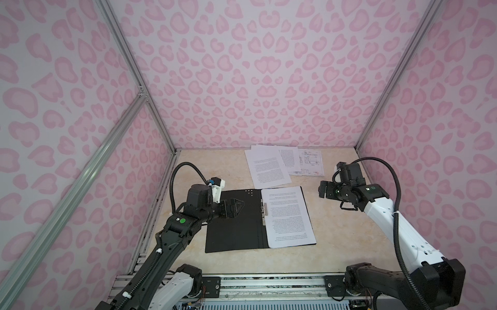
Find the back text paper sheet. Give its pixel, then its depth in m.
(290, 155), 1.189 m
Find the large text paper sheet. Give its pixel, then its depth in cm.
(268, 169), 112.1 cm
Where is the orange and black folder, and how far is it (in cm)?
(249, 233), 88.4 cm
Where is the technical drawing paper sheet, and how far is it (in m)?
(311, 164), 1.156 m
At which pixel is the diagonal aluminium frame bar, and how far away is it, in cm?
(59, 209), 53.7 cm
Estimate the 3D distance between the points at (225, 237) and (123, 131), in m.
0.613
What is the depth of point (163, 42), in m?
0.812
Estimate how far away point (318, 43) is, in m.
0.827
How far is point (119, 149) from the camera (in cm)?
82.5
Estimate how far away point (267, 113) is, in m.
1.078
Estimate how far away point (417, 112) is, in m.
0.822
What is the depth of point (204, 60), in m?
0.872
